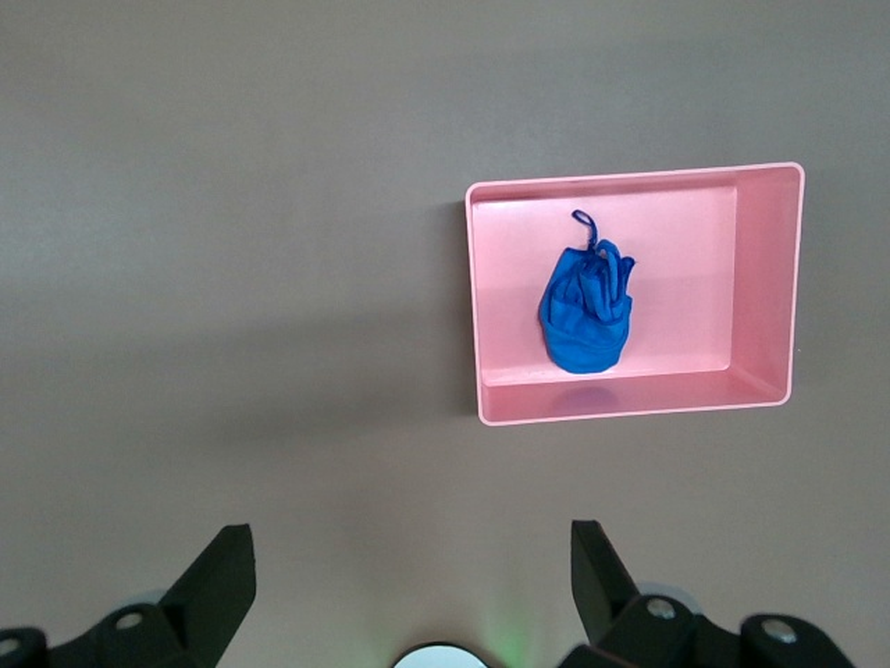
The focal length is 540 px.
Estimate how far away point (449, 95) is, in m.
0.575
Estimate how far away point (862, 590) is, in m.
0.701
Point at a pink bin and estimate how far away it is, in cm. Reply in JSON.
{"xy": [712, 235], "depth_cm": 60.6}
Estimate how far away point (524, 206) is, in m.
0.602
